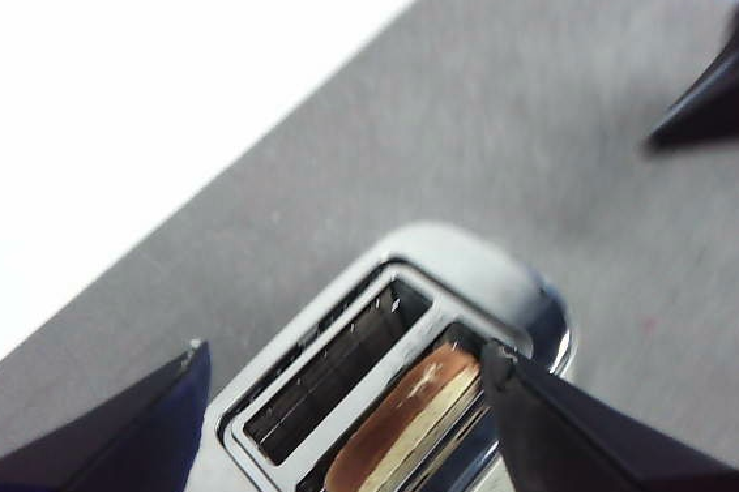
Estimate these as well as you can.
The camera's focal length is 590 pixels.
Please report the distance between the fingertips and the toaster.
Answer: About 10.4 inches from the toaster.
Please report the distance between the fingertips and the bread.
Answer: About 6.9 inches from the bread.
